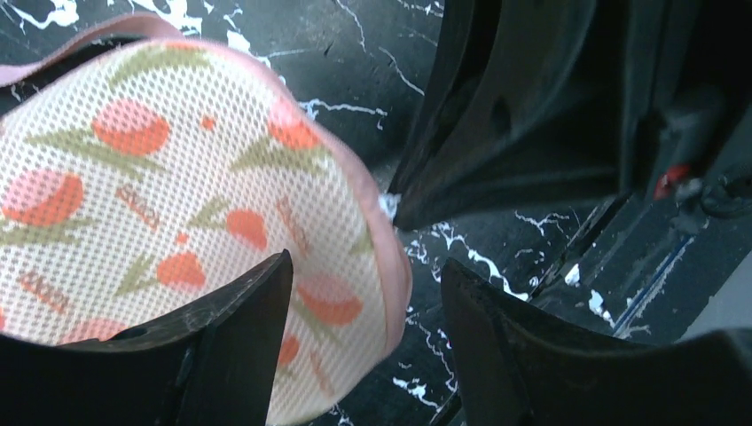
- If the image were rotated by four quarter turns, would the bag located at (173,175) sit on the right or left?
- Left
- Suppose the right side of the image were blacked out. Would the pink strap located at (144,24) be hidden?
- No
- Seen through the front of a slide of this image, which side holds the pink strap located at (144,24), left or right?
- Left
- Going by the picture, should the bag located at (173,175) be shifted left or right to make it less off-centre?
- Right
